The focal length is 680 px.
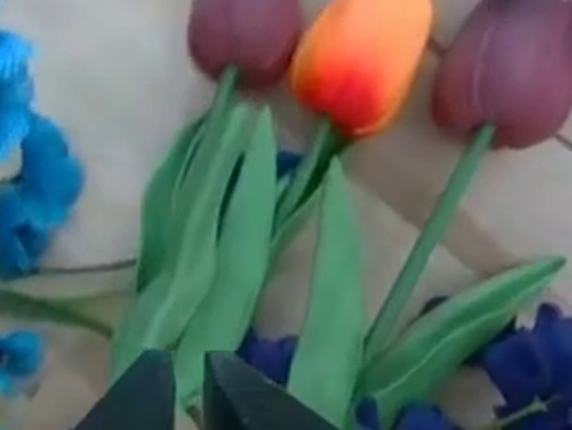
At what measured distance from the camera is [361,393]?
0.189 m

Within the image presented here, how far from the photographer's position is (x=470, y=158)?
0.205 metres

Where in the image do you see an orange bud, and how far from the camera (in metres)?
(367, 45), 0.195 metres

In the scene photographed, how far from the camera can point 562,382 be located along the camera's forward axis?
0.593ft

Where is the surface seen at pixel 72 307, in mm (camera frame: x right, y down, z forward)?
(-70, 30, 213)

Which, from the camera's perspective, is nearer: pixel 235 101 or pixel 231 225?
pixel 231 225

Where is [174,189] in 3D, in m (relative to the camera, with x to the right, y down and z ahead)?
(-0.034, -0.008, 0.205)

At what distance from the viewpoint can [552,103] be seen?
19.9 cm

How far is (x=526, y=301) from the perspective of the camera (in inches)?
8.25

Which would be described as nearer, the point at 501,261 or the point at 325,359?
the point at 325,359

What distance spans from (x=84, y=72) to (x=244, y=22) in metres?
0.056

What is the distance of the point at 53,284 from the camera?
0.214 metres

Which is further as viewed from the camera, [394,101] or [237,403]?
[394,101]

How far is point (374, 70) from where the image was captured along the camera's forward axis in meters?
0.195

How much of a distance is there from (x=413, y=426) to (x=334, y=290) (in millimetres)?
41

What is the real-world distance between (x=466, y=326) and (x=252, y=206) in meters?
0.067

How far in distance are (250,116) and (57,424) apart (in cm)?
11.7

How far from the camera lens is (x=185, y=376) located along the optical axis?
0.611 feet
